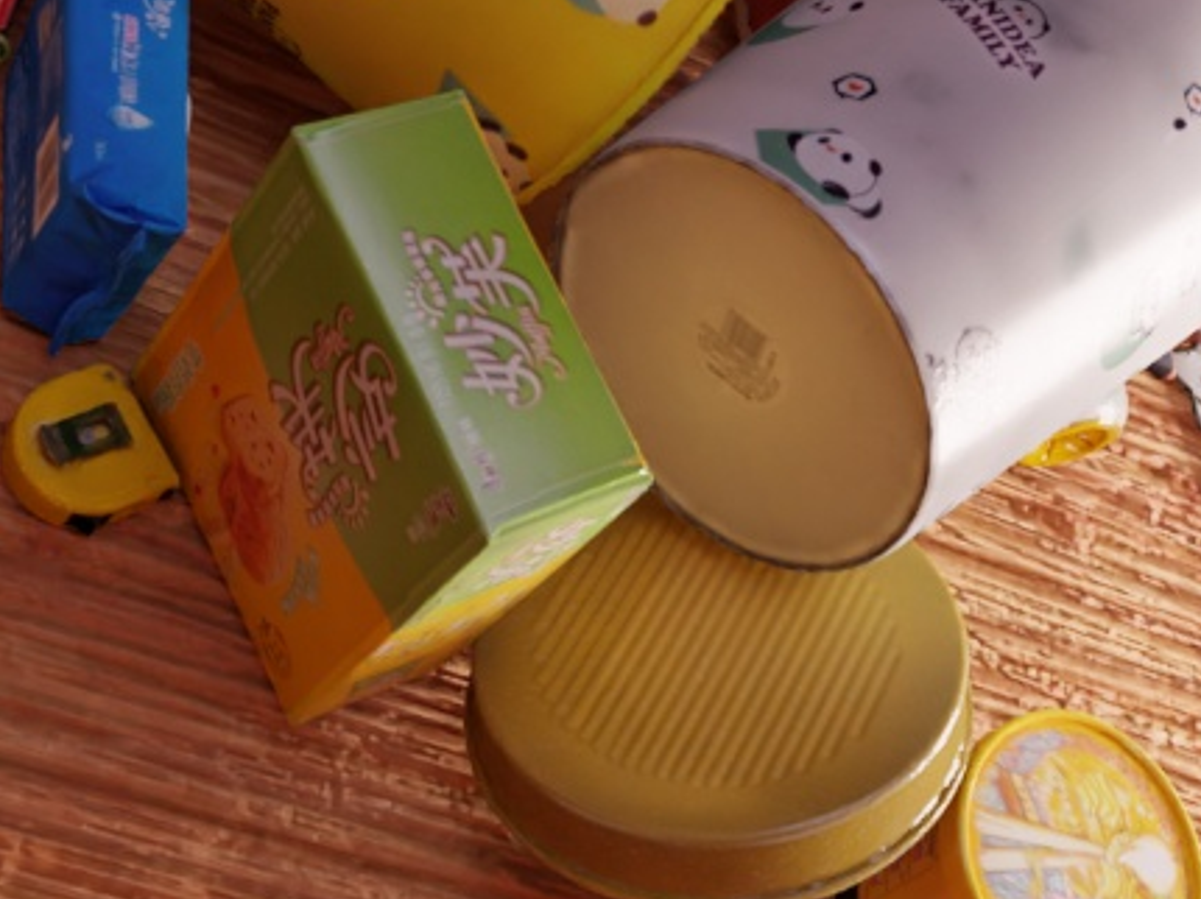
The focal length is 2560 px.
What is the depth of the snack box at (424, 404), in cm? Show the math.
Edges: (275, 152), (500, 617)
Physical span ≈ 18.5 cm
Span in pixels = √((500 − 275)² + (617 − 152)²) = 517 px
Distance from the camera = focal length × physical span / span in pixels = 2560 × 18.5 / 517 = 91.6 cm
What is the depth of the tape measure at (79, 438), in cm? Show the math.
Edges: (7, 488), (148, 417)
Physical span ≈ 5.9 cm
Span in pixels = √((148 − 7)² + (488 − 417)²) = 158 px
Distance from the camera = focal length × physical span / span in pixels = 2560 × 5.9 / 158 = 95.6 cm
